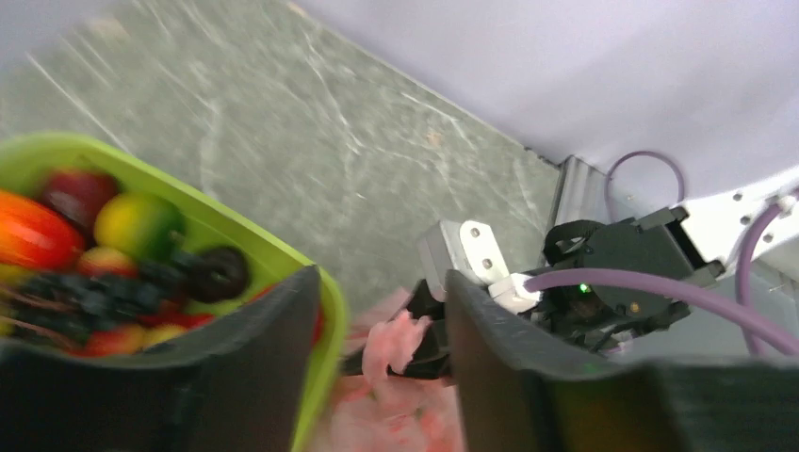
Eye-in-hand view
If this photo were printed across a two-page spread, which page would the lime-green tray seen at (40,153) be on, right or left?

left

Which way should the lime-green tray seen at (40,153) slide to reach the farther side edge of the photo, left or right?

right

Suppose the picture is rotated 270 degrees counterclockwise. Is the red apple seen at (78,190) then in the top or bottom half?

top

